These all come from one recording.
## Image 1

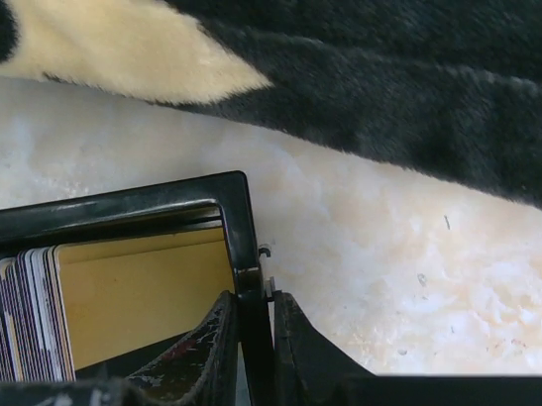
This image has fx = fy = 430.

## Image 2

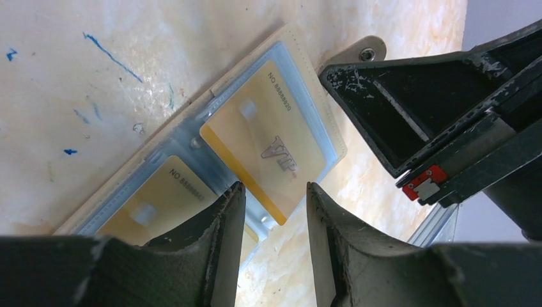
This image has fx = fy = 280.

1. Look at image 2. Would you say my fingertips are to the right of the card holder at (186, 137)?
Yes
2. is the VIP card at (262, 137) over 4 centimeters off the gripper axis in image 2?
No
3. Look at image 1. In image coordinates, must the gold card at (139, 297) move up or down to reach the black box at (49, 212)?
up
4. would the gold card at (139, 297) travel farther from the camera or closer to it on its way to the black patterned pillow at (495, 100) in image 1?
closer
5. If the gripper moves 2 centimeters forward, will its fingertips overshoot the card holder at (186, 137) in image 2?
Yes
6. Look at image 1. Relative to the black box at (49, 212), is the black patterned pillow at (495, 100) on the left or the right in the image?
right
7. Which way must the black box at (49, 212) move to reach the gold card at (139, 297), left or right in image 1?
right
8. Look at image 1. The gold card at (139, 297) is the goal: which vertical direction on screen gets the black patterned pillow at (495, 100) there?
down
